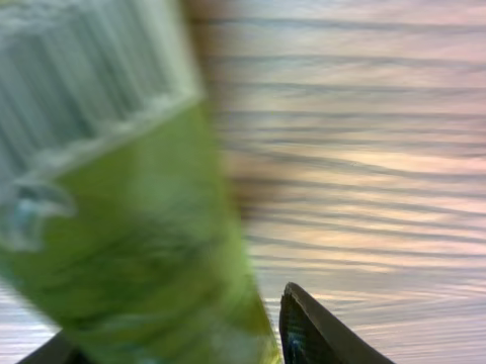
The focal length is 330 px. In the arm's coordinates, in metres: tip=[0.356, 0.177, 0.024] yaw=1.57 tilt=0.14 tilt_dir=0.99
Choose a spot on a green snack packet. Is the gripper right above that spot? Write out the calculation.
Green snack packet: at (52, 155)
Where the gripper would land: (196, 237)
Gap right in the picture ≈ -0.037 m
Gap up in the picture ≈ 0.043 m
Picture right, in the arm's axes = (cos(yaw), sin(yaw)) = (cos(1.57), sin(1.57)) = (0.001, 1.000)
Picture up, in the arm's axes = (-sin(yaw), cos(yaw)) = (-1.000, 0.001)
Move = gap right × picture right + gap up × picture up = -0.037 × (0.001, 1.000) + 0.043 × (-1.000, 0.001) = (-0.043, -0.037) m
New position = tip + move = (0.356, 0.177) + (-0.043, -0.037) = (0.313, 0.140) m
Length of the move = √((-0.043)² + (-0.037)²) = 0.057 m
Lined up (within 0.02 m)? 0.057 ≥ 0.02, so no
